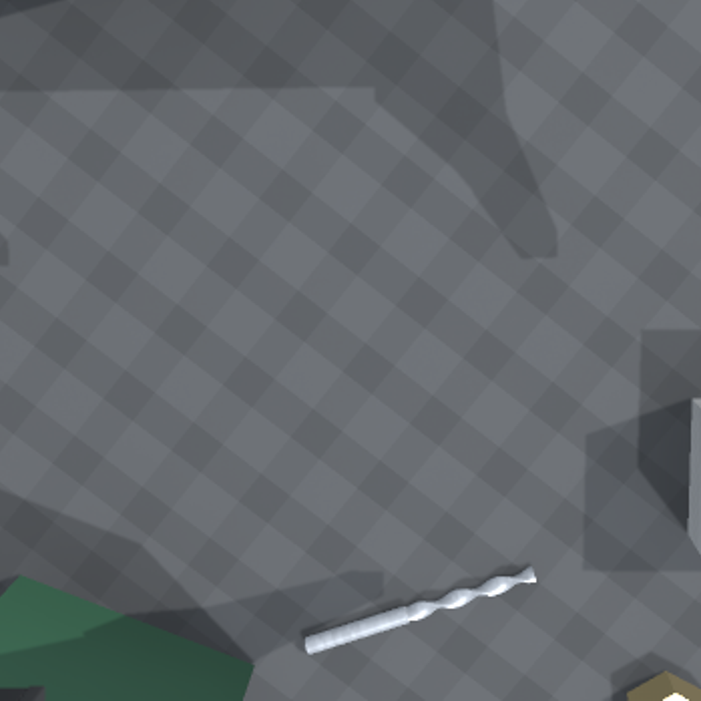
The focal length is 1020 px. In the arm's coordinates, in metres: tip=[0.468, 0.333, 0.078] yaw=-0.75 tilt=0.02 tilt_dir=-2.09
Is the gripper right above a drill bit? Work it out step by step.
Drill bit: pixel (410, 613)
Spot straight below the gripper: (443, 465)
Offset right in the image ≈ -0.007 m
Offset up in the image ≈ -0.029 m
Image right, in the arm's axes = (cos(yaw), sin(yaw)) = (cos(-0.75), sin(-0.75)) = (0.732, -0.682)
Image up, in the arm's axes = (-sin(yaw), cos(yaw)) = (0.682, 0.732)
Move = offset right × image right + offset up × image up = -0.007 × (0.732, -0.682) + (-0.029) × (0.682, 0.732) = (-0.025, -0.016) m
New position = tip + move = (0.468, 0.333) + (-0.025, -0.016) = (0.443, 0.317) m
Length of the move = √((-0.025)² + (-0.016)²) = 0.030 m
Lined up (within 0.02 m)? 0.030 ≥ 0.02, so no
